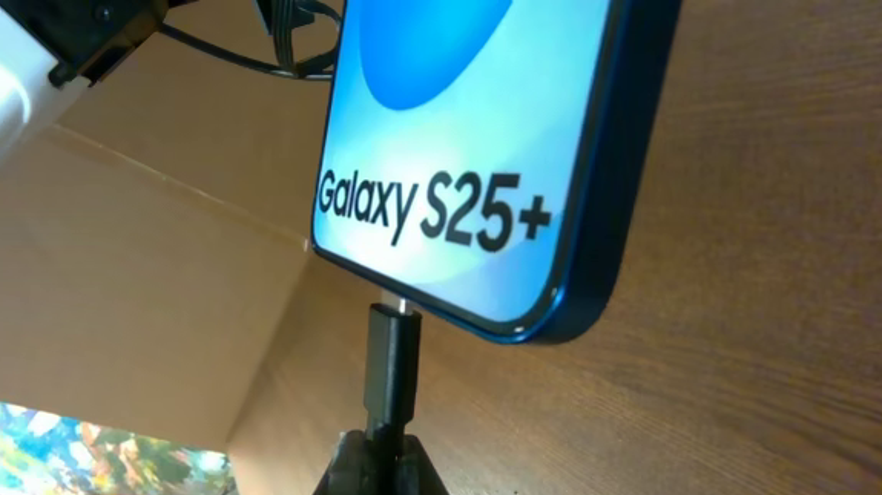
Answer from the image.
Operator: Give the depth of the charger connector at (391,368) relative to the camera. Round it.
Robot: The charger connector at (391,368) sits about 3 inches away.
